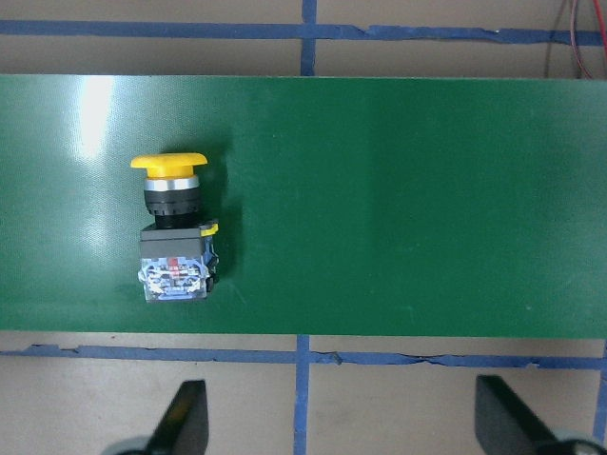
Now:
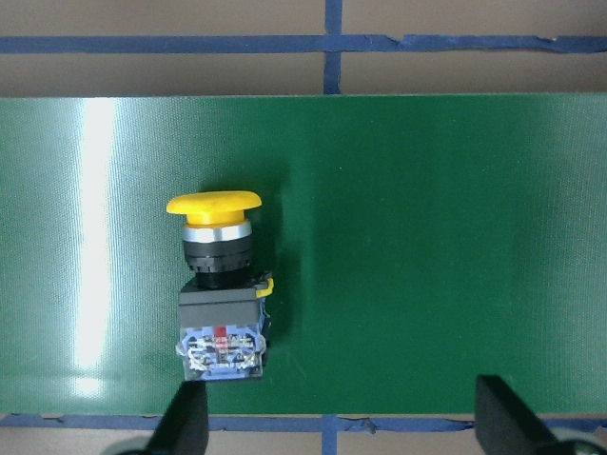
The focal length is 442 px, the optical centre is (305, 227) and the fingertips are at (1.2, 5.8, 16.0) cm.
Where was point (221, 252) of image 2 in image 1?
[172, 199]
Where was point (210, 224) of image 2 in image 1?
[165, 176]
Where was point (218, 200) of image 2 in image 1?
[169, 157]
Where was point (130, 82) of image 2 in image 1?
[130, 61]
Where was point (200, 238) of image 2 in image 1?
[156, 187]
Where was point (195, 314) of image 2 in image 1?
[153, 248]
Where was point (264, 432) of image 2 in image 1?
[248, 363]
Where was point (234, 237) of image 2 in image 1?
[184, 187]
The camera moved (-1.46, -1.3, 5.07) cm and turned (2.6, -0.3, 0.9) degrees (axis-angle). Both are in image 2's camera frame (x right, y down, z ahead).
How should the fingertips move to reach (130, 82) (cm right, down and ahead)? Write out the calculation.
In image 1: (130, 61)
Lens distortion: small
With the camera's turn undone = (130, 61) rotated by (-2.6, 0.3, -0.9) degrees = (133, 87)
Parallax in y = 87 − 82 = 5 px, too small to triangulate
Estimated depth ≈ 26.7 cm
Right of the camera = (x − centre x) × depth / focal length = (130 − 305) × 26.7 / 442 = -10.6 cm
Down from the camera = (y − centre y) × depth / focal length = (82 − 227) × 26.7 / 442 = -8.8 cm
Offset = (right, down, depth) − fingertips = (-10.6, -8.8, 26.7) − (1.2, 5.8, 16.0) = (-11.8, -14.6, 10.7) cm
Would closing now pinch that exact spot? no
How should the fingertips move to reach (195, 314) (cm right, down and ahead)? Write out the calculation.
In image 1: (153, 248)
Lens distortion: small
With the camera's turn undone = (153, 248) rotated by (-2.6, 0.3, -0.9) degrees = (156, 270)
Parallax in y = 270 − 314 = -44 px
Pixels from centre = 270 − 227 = 43 px
Depth = (focal length × move down − pixels from centre × move ahead) / parallax = (442 × (-1.3) − 43 × 5.07) / (-44) = (-574.6 − 218.01) / (-44) = -792.61 / (-44) = 18.0 cm
Right of the camera = (x − centre x) × depth / focal length = (195 − 305) × 18.0 / 442 = -4.5 cm
Down from the camera = (y − centre y) × depth / focal length = (314 − 227) × 18.0 / 442 = 3.5 cm
Offset = (right, down, depth) − fingertips = (-4.5, 3.5, 18.0) − (1.2, 5.8, 16.0) = (-5.7, -2.3, 2.0) cm
Would closing now pinch that exact spot? no
